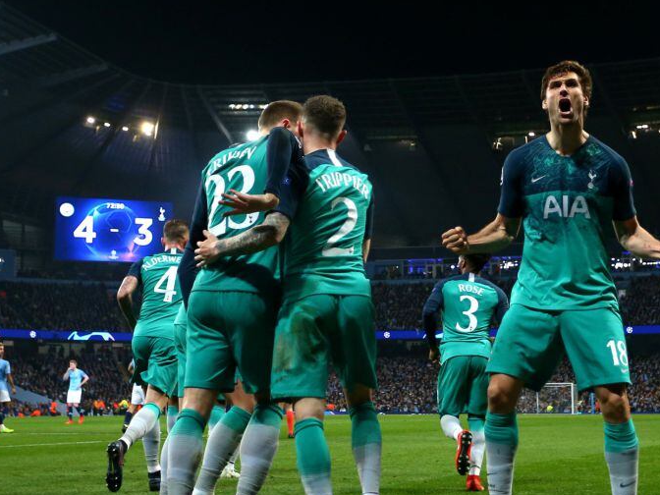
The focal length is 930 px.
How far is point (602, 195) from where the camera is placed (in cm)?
558

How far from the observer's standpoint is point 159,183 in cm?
6307

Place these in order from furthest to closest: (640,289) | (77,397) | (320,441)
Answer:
(640,289) > (77,397) > (320,441)

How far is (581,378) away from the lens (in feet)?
17.4

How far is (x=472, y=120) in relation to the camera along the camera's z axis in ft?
179

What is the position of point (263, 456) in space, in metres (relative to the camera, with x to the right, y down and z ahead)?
(-0.36, 1.15, 5.15)

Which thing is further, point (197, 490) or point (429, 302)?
point (429, 302)

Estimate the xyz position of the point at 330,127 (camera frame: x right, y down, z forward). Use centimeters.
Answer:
(0, -74, 572)

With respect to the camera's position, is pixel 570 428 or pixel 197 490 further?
pixel 570 428

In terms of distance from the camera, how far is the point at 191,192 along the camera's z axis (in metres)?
63.3

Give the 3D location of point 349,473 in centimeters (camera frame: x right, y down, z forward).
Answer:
(22, 252, 1038)

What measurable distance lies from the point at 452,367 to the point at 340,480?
67.2 inches

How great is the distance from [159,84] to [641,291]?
1277 inches

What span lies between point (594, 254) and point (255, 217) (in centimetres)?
202

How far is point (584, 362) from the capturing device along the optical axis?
206 inches

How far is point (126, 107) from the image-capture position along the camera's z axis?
55.6 m

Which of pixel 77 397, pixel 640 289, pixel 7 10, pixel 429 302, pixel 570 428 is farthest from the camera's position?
pixel 640 289

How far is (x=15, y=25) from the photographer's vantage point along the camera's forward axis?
4380cm

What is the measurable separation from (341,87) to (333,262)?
4926cm

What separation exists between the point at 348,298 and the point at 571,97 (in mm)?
1858

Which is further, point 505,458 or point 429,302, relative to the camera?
point 429,302

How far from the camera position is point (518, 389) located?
546 centimetres

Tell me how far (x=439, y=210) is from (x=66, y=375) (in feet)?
111
